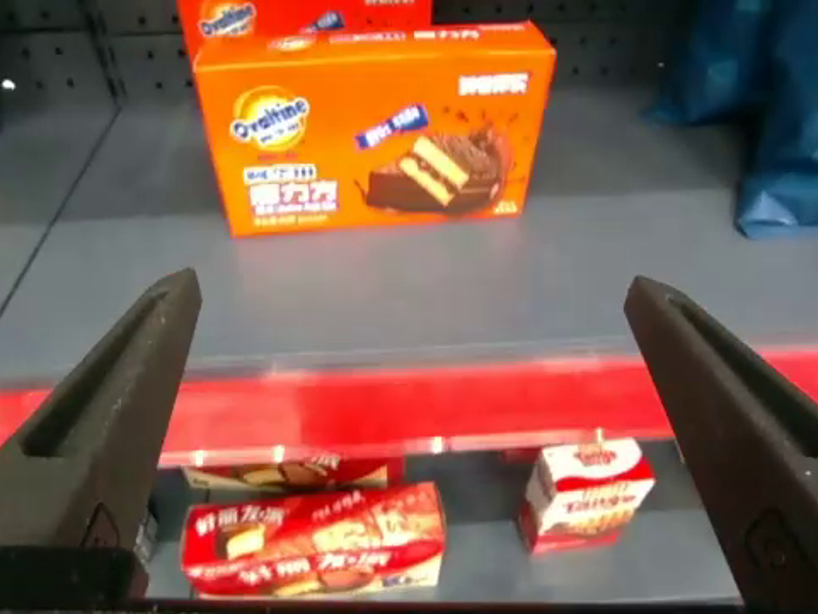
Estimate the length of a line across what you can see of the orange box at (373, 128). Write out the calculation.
Real size ≈ 16.6 cm
Edges: (208, 138), (540, 119)
Apparent size = √((540 − 208)² + (138 − 119)²) = 333 px
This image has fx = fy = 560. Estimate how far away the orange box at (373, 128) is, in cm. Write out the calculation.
Distance = focal length × real size / apparent size = 560 × 16.6 / 333 = 27.9 cm
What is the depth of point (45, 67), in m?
0.420
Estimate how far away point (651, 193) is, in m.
0.341
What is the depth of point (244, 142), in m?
0.276
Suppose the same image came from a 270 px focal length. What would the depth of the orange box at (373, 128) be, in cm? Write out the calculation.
Distance = focal length × real size / apparent size = 270 × 16.6 / 333 = 13.5 cm
